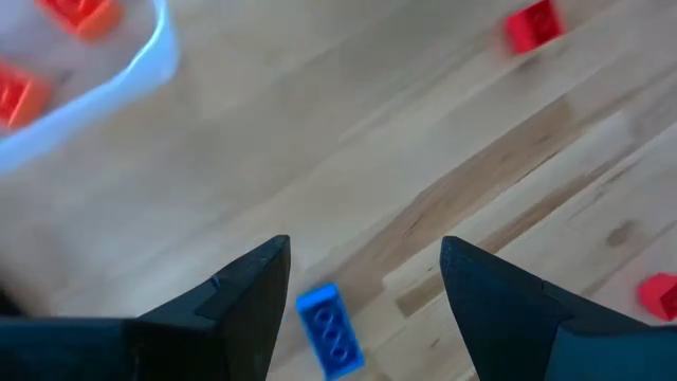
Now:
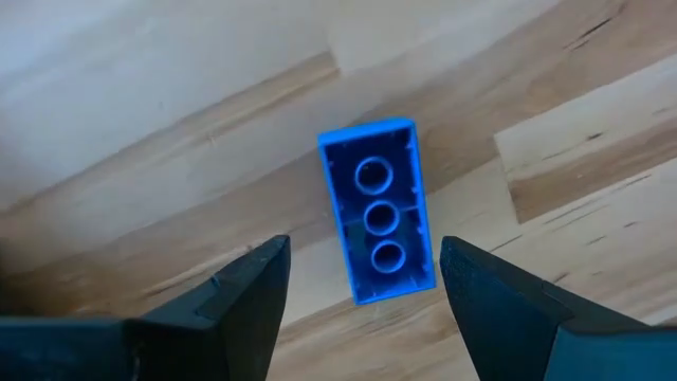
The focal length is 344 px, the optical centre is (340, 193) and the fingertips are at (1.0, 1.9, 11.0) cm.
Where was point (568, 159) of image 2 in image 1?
[421, 282]
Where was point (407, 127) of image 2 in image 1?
[334, 295]
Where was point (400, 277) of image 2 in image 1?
[346, 364]
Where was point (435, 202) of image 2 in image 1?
[356, 321]
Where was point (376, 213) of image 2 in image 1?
[328, 335]
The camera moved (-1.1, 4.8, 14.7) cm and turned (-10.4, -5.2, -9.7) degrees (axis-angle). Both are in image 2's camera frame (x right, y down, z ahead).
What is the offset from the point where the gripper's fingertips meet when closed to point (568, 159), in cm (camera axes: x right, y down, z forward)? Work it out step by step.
Match in image 1: (421, 282)
Lens distortion: small
With the camera's turn undone = (421, 282) rotated by (10.4, 5.2, 9.7) degrees = (440, 234)
Shift in x = 440 - 568 = -128 px
Pixels from centre = 440 - 340 = 100 px
Depth = (focal length · move right - pixels from centre · move ahead) / shift = (344 · (-1.1) - 100 · 14.7) / (-128) = (-378.4 - 1470) / (-128) = -1848.4 / (-128) = 14.4 cm
Right of the camera = (x - centre x) · depth / focal length = (568 - 340) · 14.4 / 344 = 9.5 cm
Down from the camera = (y - centre y) · depth / focal length = (159 - 193) · 14.4 / 344 = -1.4 cm
Offset = (right, down, depth) - fingertips = (9.5, -1.4, 14.4) - (1.0, 1.9, 11.0) = (8.5, -3.3, 3.4) cm
Between the fingers? no
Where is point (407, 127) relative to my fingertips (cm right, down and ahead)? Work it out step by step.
Match in image 1: (334, 295)
Lens distortion: small
With the camera's turn undone = (334, 295) rotated by (10.4, 5.2, 9.7) degrees = (354, 230)
Shift in y = 230 - 127 = 103 px
Pixels from centre = 230 - 193 = 37 px
Depth = (focal length · move down - pixels from centre · move ahead) / shift = (344 · 4.8 - 37 · 14.7) / 103 = (1651.2 - 543.9) / 103 = 1107.3 / 103 = 10.8 cm
Right of the camera = (x - centre x) · depth / focal length = (407 - 340) · 10.8 / 344 = 2.1 cm
Down from the camera = (y - centre y) · depth / focal length = (127 - 193) · 10.8 / 344 = -2.1 cm
Offset = (right, down, depth) - fingertips = (2.1, -2.1, 10.8) - (1.0, 1.9, 11.0) = (1.1, -4.0, -0.2) cm
Between the fingers? no
